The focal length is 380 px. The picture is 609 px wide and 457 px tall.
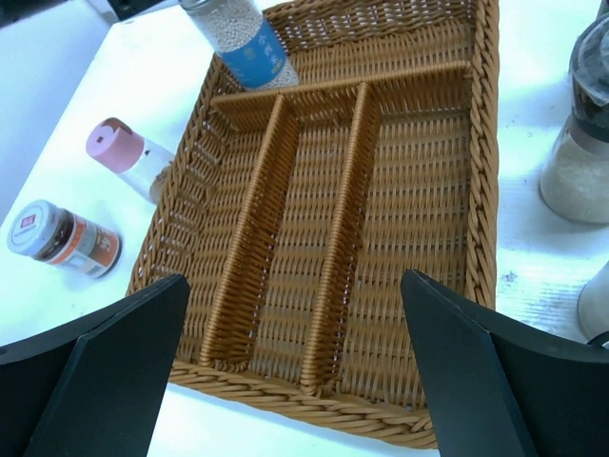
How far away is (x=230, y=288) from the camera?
29.8 centimetres

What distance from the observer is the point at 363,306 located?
0.296 meters

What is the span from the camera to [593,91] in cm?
17.1

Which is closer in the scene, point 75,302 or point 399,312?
point 399,312

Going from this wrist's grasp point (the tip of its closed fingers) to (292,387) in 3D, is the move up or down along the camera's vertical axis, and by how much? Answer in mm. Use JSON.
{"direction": "down", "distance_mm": 87}

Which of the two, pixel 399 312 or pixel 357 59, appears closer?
pixel 399 312

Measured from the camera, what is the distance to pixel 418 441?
20.3 centimetres

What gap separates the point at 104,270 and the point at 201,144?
19.3cm

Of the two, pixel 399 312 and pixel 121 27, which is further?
pixel 121 27

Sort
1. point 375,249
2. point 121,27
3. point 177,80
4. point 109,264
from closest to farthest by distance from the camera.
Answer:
point 375,249 < point 109,264 < point 177,80 < point 121,27

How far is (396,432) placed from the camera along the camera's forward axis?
21.0cm

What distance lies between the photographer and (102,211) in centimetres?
50.1

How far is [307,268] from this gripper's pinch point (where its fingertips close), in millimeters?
183

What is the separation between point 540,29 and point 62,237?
0.511 m

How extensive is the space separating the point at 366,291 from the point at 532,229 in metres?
0.132

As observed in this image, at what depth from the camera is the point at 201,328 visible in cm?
35.1

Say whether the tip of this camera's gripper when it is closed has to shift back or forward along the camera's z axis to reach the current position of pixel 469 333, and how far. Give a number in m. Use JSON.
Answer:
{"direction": "back", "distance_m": 0.063}

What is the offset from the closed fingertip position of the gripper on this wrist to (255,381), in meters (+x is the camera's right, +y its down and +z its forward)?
(-0.030, 0.085, 0.110)

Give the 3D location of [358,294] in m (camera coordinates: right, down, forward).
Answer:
(0.042, 0.051, 0.302)

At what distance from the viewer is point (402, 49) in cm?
38.5

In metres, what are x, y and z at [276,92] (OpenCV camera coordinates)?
(-0.029, -0.134, 0.361)

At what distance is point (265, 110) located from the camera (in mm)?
388

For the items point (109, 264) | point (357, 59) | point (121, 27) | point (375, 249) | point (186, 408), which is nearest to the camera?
point (375, 249)

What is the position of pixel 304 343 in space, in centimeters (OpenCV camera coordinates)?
(-0.1, 9.2, 30.9)

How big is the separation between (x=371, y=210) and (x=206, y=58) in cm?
38.0

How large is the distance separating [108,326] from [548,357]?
0.093 meters

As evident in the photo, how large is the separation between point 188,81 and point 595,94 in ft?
1.647
